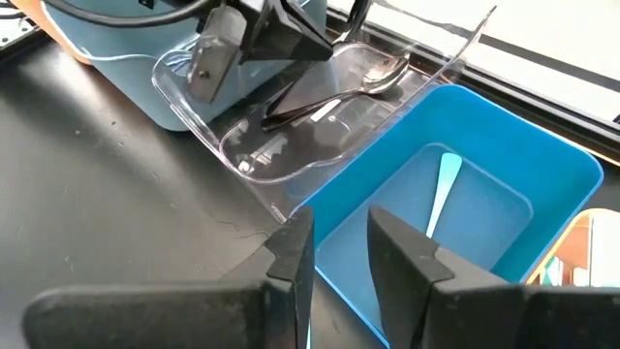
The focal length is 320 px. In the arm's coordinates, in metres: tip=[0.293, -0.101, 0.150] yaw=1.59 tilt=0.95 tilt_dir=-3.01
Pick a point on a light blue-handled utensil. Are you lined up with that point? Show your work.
Light blue-handled utensil: pixel (441, 194)
Going straight down, the gripper lands at: (354, 311)
Gap right in the picture: about 0.082 m
Gap up in the picture: about 0.093 m
Picture right, in the arm's axes = (cos(yaw), sin(yaw)) = (cos(1.59), sin(1.59)) = (-0.019, 1.000)
Picture up, in the arm's axes = (-sin(yaw), cos(yaw)) = (-1.000, -0.019)
Move = gap right * picture right + gap up * picture up = 0.082 * (-0.019, 1.000) + 0.093 * (-1.000, -0.019) = (-0.095, 0.080) m
Goal = tip + move = (0.293, -0.101) + (-0.095, 0.080) = (0.198, -0.021) m
Length of the move = sqrt((-0.095)^2 + 0.080^2) = 0.124 m
Lined up (within 0.02 m)? 0.124 >= 0.02, so no
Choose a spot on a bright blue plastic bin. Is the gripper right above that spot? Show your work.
Bright blue plastic bin: pixel (455, 218)
Going straight down, the gripper lands at: (354, 311)
Gap right in the picture: about 0.089 m
Gap up in the picture: about 0.071 m
Picture right, in the arm's axes = (cos(yaw), sin(yaw)) = (cos(1.59), sin(1.59)) = (-0.019, 1.000)
Picture up, in the arm's axes = (-sin(yaw), cos(yaw)) = (-1.000, -0.019)
Move = gap right * picture right + gap up * picture up = 0.089 * (-0.019, 1.000) + 0.071 * (-1.000, -0.019) = (-0.073, 0.088) m
Goal = tip + move = (0.293, -0.101) + (-0.073, 0.088) = (0.220, -0.013) m
Length of the move = sqrt((-0.073)^2 + 0.088^2) = 0.114 m
Lined up (within 0.02 m)? 0.114 >= 0.02, so no
